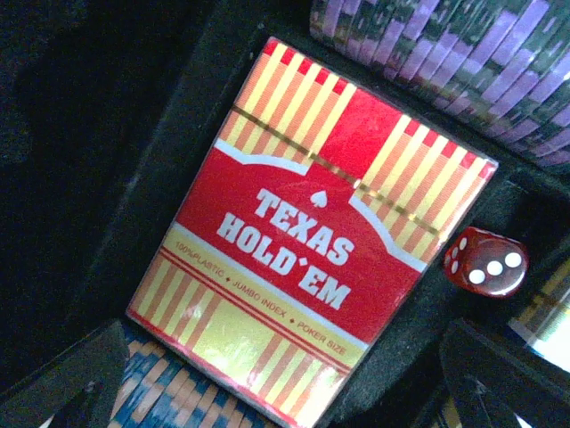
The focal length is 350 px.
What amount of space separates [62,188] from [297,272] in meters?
0.064

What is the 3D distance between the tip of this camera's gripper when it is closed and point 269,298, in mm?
12

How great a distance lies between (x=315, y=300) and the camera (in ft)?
0.308

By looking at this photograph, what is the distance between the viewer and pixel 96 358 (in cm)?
8.2

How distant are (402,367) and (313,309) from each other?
1.71 inches

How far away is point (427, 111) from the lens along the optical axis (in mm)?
90

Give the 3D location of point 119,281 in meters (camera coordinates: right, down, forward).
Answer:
(-0.048, 0.019, 0.102)

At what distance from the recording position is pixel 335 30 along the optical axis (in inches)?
3.14

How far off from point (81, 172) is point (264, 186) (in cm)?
4.6

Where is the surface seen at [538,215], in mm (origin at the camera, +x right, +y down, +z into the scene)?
(73, 0, 99)

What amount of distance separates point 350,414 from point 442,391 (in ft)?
0.107

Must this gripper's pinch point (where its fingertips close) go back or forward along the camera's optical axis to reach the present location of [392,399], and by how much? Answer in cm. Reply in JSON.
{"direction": "forward", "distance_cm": 1.9}

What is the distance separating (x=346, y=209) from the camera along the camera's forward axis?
3.53 inches

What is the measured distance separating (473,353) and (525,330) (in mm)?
23

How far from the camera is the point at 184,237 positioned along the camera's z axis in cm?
9.9

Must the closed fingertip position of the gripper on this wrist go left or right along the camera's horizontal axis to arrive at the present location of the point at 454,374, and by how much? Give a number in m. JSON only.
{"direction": "right", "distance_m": 0.044}

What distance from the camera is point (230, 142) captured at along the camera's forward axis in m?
0.093

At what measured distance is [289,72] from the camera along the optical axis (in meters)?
0.089

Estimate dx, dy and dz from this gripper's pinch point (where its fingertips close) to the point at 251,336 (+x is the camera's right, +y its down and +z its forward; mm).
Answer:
(-9, 0, 3)

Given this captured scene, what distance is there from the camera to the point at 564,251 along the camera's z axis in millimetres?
89

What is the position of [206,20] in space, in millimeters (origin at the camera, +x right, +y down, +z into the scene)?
(-17, -44, 77)

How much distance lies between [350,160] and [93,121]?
64mm
